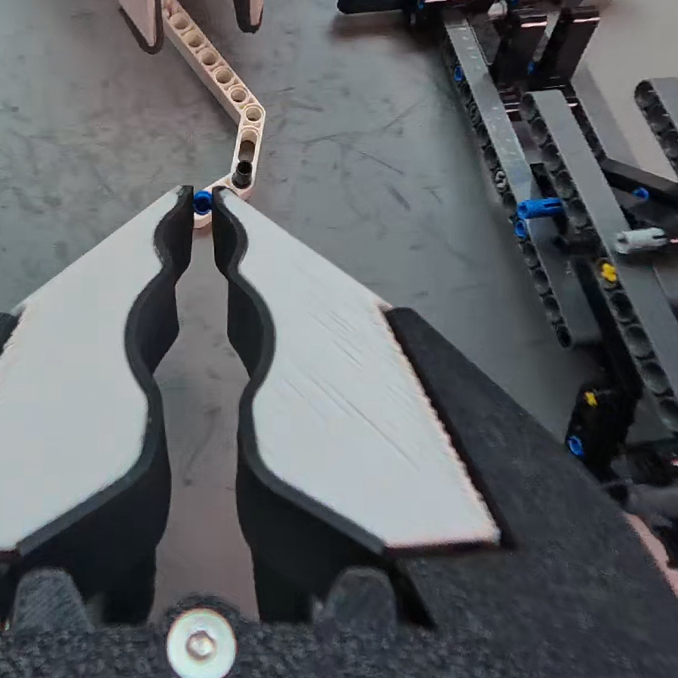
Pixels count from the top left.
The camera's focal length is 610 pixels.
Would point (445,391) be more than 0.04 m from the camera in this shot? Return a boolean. true
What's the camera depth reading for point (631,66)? 0.222 m
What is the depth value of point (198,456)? 0.165 m
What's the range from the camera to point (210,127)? 0.182 m
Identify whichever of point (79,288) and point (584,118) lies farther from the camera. point (584,118)
